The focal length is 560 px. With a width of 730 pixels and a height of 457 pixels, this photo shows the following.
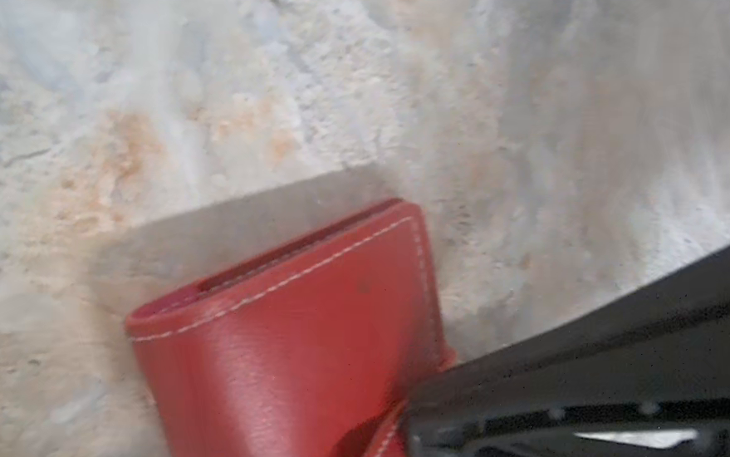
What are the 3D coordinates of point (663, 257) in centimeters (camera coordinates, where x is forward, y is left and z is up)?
(21.0, -9.8, -1.1)

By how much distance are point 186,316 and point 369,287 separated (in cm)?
4.4

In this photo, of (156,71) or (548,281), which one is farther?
(548,281)

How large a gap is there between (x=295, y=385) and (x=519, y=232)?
85 millimetres

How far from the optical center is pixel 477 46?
16.0 cm

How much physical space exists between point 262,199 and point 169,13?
0.039 m

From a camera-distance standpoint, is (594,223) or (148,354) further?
(594,223)

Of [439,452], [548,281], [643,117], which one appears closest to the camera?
[439,452]

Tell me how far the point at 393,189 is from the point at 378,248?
0.019 meters

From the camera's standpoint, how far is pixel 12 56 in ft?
0.312

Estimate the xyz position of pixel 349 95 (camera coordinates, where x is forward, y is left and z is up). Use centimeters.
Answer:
(13.6, 0.5, 2.8)

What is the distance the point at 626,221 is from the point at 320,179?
0.374 ft

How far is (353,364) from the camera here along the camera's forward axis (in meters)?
0.125

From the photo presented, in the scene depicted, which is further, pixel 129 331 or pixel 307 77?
pixel 307 77

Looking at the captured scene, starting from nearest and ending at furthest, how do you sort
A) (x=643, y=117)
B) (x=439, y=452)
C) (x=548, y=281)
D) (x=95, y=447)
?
(x=95, y=447), (x=439, y=452), (x=548, y=281), (x=643, y=117)

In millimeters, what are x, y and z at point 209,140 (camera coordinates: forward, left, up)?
(116, 33, 17)

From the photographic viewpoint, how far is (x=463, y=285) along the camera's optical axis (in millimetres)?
158

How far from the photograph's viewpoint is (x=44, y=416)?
9.5 centimetres

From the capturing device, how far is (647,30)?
0.200 metres

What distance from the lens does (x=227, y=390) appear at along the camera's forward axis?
4.15 inches

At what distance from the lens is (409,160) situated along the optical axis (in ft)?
0.481

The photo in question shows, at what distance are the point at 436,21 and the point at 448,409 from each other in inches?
3.50

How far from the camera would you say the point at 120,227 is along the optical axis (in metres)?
0.105
